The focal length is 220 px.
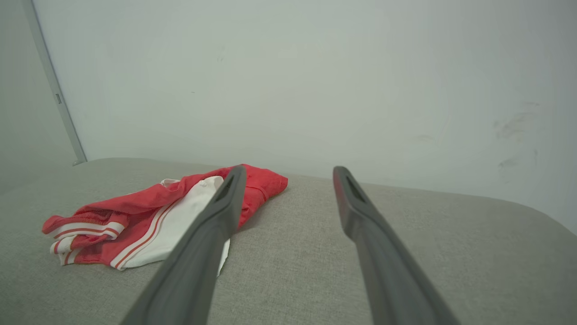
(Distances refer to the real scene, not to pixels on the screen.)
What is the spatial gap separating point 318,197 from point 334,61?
13.55 inches

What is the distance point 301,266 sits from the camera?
25.9cm

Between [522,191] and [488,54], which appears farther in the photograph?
[522,191]

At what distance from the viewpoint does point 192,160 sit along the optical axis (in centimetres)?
76.7

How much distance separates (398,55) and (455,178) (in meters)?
0.345

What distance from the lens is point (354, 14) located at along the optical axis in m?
0.489

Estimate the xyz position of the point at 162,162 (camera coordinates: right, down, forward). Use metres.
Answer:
(-0.332, 0.006, 0.576)

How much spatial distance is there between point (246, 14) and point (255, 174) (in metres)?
0.427

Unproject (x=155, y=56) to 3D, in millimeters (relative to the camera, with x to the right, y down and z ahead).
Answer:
(-404, -318, 656)

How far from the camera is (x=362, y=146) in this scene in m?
0.596

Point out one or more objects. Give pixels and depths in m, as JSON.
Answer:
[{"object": "garment", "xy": [148, 212], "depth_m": 0.307}]

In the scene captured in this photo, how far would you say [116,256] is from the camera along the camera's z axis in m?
0.259

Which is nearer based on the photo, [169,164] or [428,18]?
[428,18]

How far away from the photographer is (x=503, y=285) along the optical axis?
0.236 metres

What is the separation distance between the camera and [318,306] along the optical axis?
0.716ft

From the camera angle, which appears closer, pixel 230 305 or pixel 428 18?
pixel 230 305

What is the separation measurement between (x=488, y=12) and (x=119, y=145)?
3.845 feet

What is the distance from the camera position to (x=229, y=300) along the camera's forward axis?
8.85 inches
